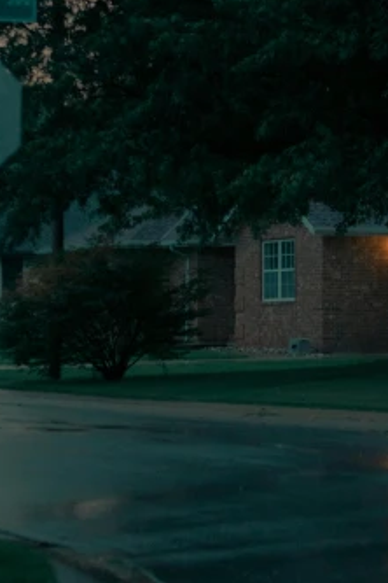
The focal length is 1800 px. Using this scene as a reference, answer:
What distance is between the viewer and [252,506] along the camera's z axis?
13469mm

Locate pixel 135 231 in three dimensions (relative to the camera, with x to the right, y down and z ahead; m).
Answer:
(-1.81, -1.84, 55.81)

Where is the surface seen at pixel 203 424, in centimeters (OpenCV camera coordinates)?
(12, 163, 2209)

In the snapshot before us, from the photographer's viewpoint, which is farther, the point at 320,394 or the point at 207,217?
the point at 207,217

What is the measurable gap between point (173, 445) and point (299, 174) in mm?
8718

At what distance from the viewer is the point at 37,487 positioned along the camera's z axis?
14.9 metres

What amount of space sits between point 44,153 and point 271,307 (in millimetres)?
17795

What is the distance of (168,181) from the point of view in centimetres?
3155

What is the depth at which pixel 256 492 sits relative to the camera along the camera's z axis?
14.4m

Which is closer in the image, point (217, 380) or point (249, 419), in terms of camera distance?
point (249, 419)

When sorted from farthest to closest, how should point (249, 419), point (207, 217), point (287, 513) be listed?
1. point (207, 217)
2. point (249, 419)
3. point (287, 513)

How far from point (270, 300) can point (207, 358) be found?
11.6 feet

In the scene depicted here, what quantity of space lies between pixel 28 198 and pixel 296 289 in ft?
52.1

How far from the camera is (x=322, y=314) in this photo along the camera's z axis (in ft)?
150

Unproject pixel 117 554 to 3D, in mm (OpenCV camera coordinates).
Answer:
(-472, 1631, 11261)

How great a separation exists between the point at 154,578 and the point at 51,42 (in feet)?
76.7

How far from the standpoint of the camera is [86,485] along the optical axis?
14979 mm

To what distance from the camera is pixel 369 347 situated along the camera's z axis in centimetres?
4660

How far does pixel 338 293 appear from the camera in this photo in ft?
151

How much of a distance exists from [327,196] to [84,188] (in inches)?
249

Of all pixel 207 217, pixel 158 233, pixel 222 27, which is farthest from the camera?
pixel 158 233

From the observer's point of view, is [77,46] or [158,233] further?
[158,233]

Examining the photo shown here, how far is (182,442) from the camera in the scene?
19.2 m
